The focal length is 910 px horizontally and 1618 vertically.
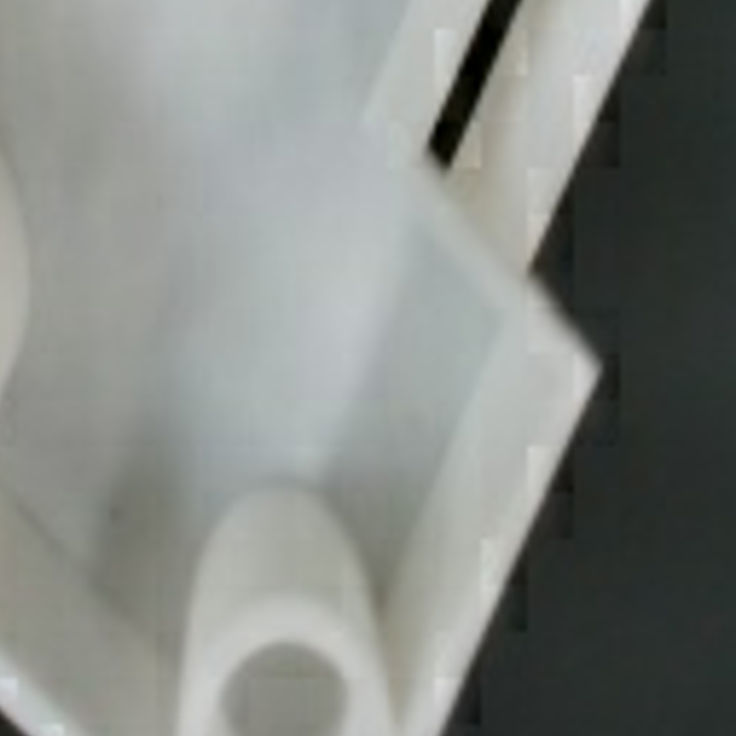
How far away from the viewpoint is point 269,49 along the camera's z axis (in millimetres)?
145

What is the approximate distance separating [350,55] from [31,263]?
0.182 ft

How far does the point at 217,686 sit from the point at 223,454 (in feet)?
0.093

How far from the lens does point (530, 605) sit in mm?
169

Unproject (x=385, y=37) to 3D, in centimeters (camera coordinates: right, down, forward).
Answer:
(0.3, -3.0, 14.7)

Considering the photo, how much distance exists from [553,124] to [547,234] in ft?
0.070

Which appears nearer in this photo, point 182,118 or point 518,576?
point 182,118

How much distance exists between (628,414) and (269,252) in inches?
2.57

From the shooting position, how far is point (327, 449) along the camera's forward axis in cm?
15.7

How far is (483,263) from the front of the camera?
0.126 meters

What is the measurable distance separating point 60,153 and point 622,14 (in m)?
0.088

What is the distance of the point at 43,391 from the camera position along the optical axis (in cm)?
15.0

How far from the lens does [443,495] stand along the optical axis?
6.13 inches

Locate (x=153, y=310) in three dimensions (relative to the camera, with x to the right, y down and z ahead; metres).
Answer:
(-0.036, -0.005, 0.150)

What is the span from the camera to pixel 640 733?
0.576 feet

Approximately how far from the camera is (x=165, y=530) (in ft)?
0.513

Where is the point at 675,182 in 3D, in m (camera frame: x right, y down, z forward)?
(0.052, -0.018, 0.158)

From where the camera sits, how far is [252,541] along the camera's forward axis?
14.6cm

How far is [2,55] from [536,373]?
8.8 centimetres

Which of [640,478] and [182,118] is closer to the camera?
[182,118]
